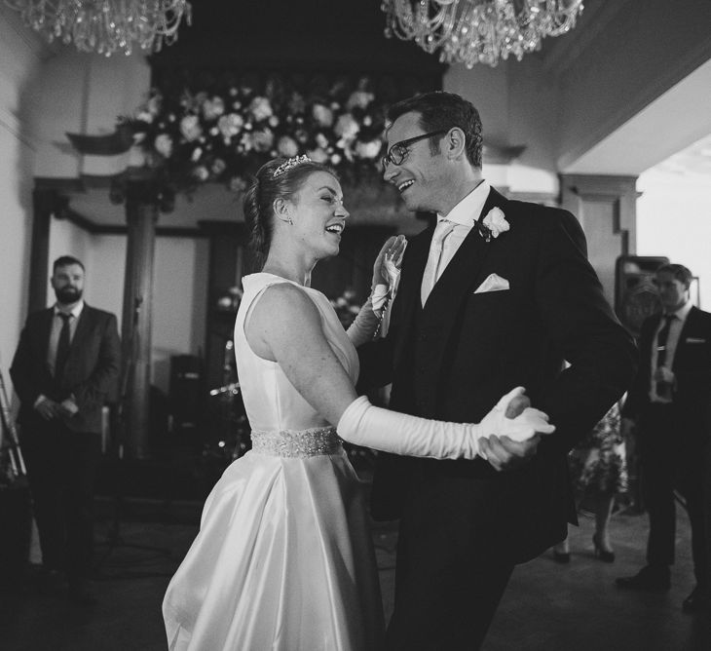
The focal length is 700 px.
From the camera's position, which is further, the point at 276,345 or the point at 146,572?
the point at 146,572

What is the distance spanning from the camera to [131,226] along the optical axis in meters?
6.41

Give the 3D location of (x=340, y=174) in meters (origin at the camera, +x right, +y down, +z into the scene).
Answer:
(-0.13, -1.30, 6.07)

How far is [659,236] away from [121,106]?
761 centimetres

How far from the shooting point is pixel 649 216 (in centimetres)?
1020

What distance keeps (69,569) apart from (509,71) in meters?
5.61

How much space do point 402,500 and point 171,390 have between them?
774 cm

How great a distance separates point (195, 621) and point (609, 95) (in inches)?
207

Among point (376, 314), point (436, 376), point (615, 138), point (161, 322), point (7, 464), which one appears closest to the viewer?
point (436, 376)

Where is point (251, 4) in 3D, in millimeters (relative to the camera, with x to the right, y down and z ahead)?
(-982, -3037, 6652)

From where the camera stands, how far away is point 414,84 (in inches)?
261

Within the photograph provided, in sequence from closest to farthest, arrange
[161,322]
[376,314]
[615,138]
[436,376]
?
[436,376], [376,314], [615,138], [161,322]

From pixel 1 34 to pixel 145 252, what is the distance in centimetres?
214

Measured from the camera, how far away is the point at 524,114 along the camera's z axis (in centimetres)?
669

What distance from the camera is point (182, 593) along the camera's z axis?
68.2 inches

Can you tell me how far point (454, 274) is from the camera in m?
1.68

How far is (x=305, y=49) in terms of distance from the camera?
6621 millimetres

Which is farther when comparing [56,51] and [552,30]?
[56,51]

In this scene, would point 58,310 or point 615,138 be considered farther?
point 615,138

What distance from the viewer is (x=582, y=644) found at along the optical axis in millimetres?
3211

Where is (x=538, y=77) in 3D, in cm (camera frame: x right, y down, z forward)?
(174, -237, 671)

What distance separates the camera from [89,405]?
410 centimetres

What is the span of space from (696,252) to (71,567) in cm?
953
